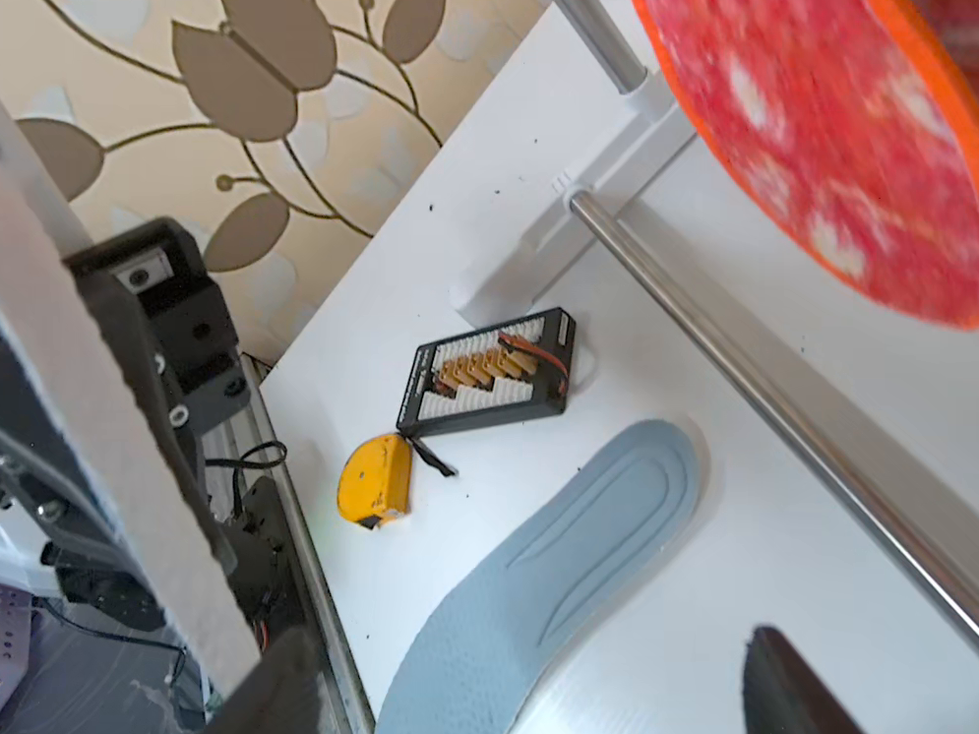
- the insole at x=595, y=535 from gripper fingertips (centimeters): 28
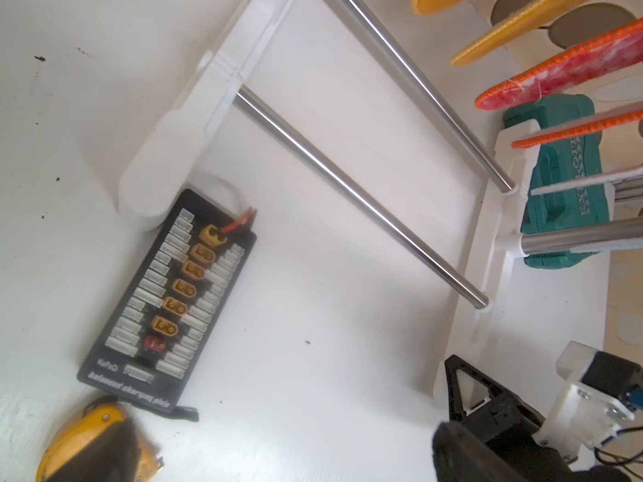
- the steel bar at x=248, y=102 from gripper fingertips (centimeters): 26
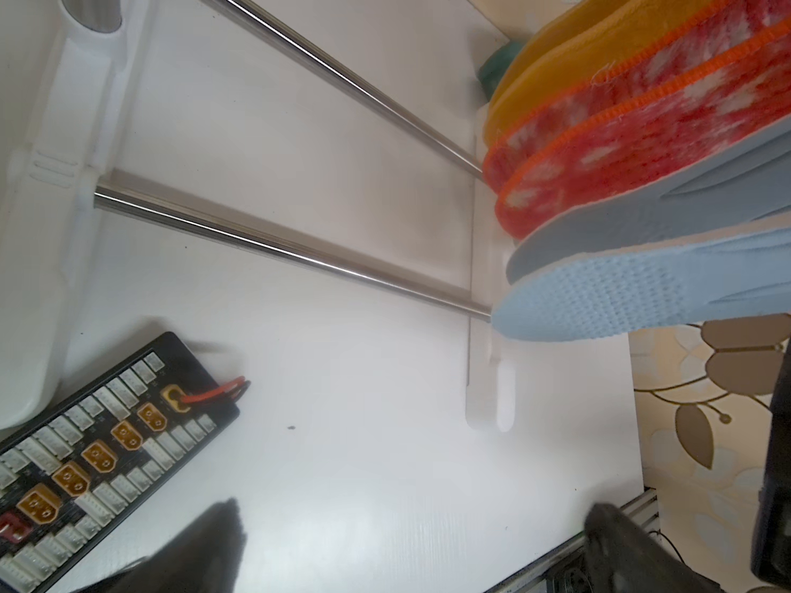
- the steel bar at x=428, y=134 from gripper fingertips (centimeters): 40
